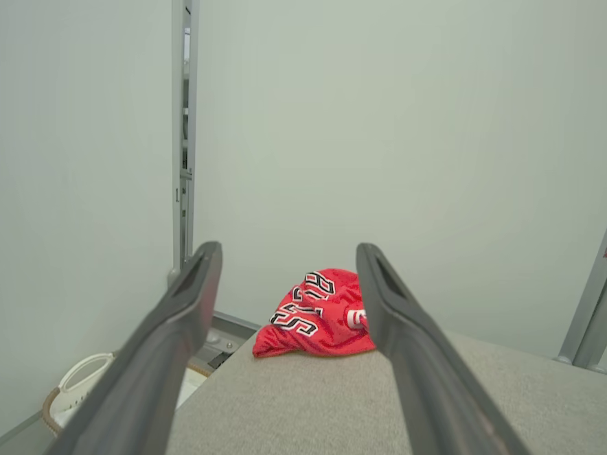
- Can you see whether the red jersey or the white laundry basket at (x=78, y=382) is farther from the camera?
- The white laundry basket is deeper.
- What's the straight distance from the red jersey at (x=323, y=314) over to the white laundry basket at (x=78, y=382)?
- 546 mm
